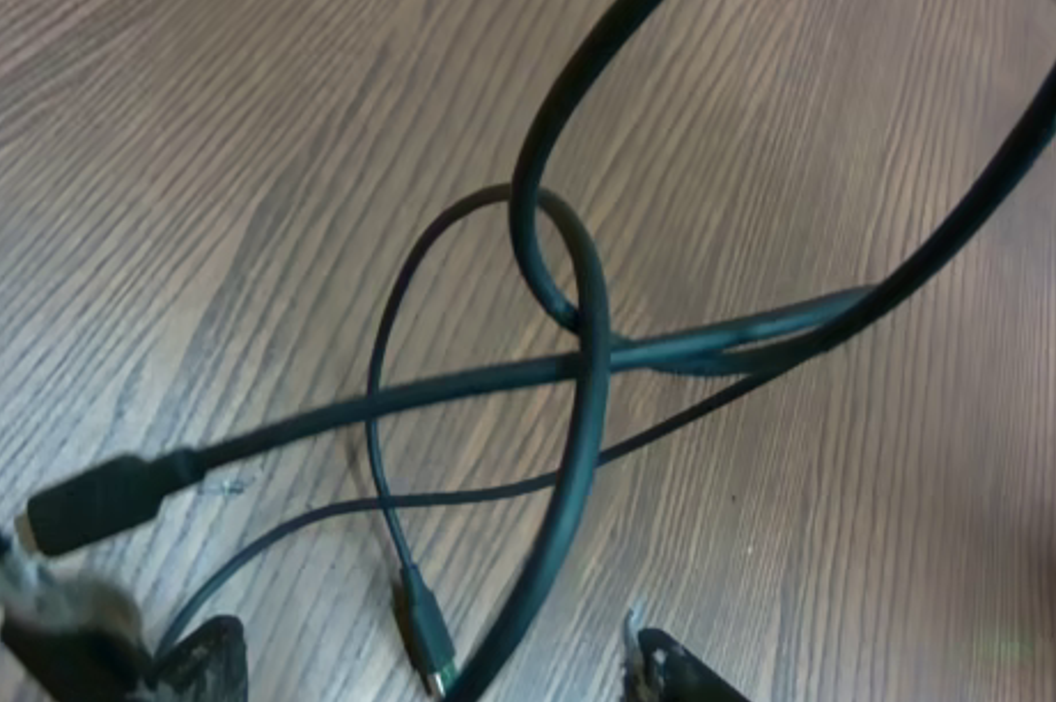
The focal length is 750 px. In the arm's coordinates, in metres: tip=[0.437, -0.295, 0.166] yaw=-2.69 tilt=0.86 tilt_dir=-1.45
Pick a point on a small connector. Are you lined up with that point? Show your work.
Small connector: at (416, 611)
Where the gripper would land if lowered vertically: (256, 658)
Gap right in the picture ≈ 0.055 m
Gap up in the picture ≈ 0.017 m
Picture right, in the arm's axes = (cos(yaw), sin(yaw)) = (cos(-2.69), sin(-2.69)) = (-0.900, -0.436)
Picture up, in the arm's axes = (-sin(yaw), cos(yaw)) = (0.436, -0.900)
Move = gap right × picture right + gap up × picture up = 0.055 × (-0.900, -0.436) + 0.017 × (0.436, -0.900) = (-0.042, -0.039) m
Target = tip + move = (0.437, -0.295) + (-0.042, -0.039) = (0.395, -0.334) m
Distance to move = √((-0.042)² + (-0.039)²) = 0.057 m
Lined up (within 0.02 m)? 0.057 ≥ 0.02, so no
